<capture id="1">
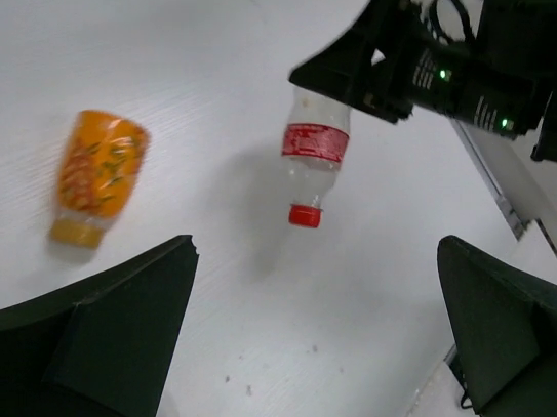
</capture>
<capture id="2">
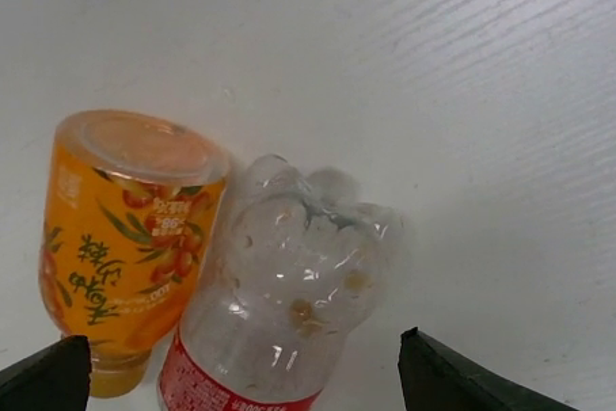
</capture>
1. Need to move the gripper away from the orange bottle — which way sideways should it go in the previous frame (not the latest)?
right
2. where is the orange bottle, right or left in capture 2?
left
